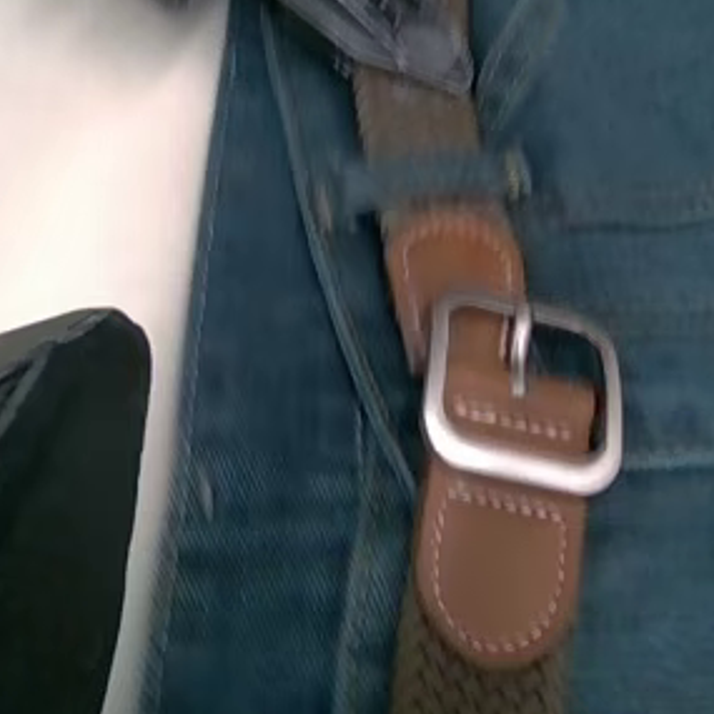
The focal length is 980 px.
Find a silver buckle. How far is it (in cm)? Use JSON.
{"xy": [467, 452], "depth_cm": 18.9}
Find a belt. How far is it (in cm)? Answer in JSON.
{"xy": [522, 439], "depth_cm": 19.5}
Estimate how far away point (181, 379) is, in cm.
21.5
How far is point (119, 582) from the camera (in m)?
0.088
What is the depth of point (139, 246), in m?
0.247
